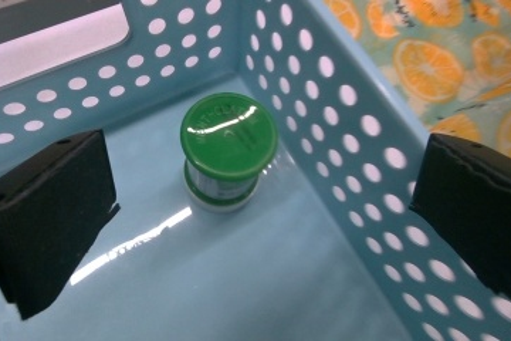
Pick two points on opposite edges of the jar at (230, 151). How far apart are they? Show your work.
True span ~ 3.8 cm
Edges: (182, 122), (262, 171)
Span in pixels = sqrt((262 - 182)**2 + (171 - 122)**2) = 94 px
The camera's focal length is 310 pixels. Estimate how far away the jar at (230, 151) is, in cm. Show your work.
Depth = focal length * true span / span in pixels = 310 * 3.8 / 94 = 12.5 cm
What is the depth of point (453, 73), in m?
0.21
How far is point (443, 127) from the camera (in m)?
0.18
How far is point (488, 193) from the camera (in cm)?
6.6
